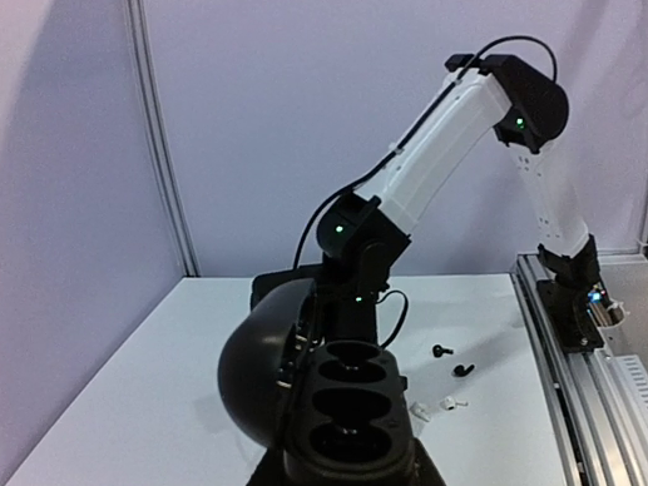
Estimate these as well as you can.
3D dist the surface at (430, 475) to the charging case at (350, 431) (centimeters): 2
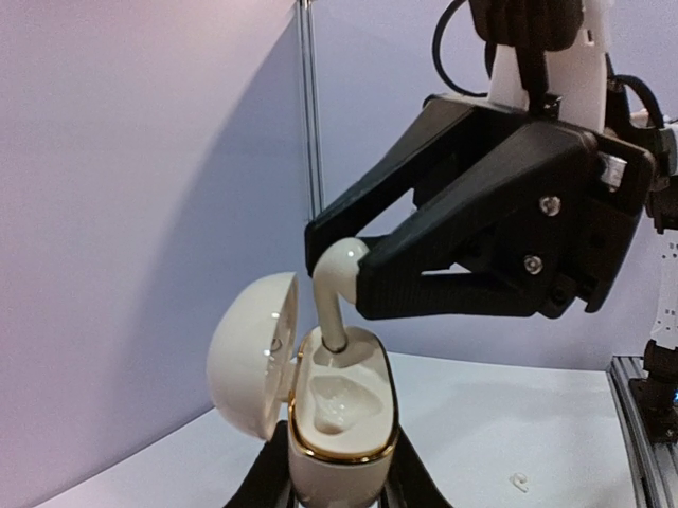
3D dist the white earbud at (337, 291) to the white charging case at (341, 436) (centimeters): 4
